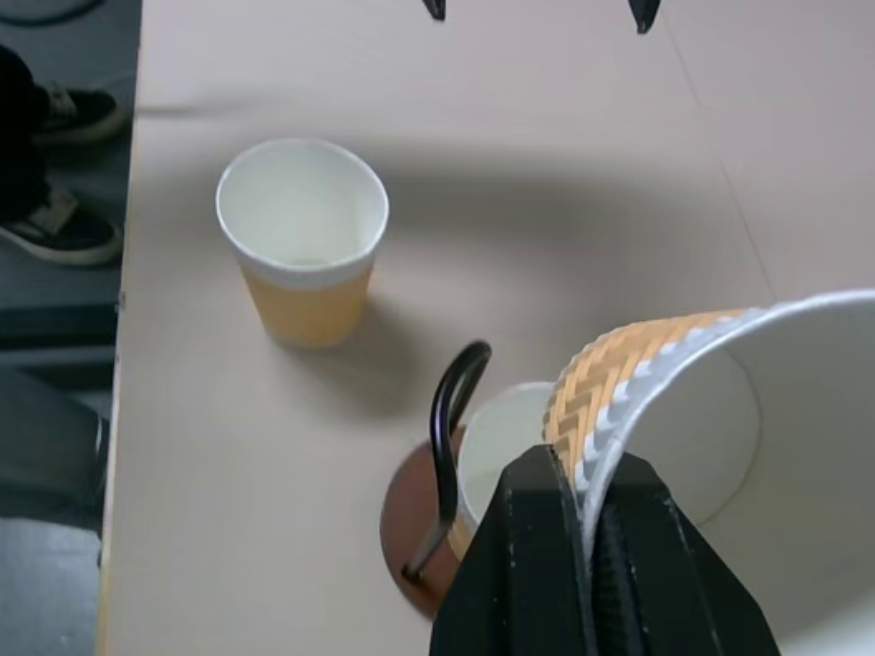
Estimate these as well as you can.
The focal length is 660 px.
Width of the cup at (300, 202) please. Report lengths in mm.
The cup at (300, 202): about 73 mm.
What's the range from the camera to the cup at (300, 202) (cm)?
It's 32.2 cm away.
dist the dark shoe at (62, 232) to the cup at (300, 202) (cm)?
The distance is about 102.6 cm.
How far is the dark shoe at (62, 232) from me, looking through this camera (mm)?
The depth is 1101 mm.
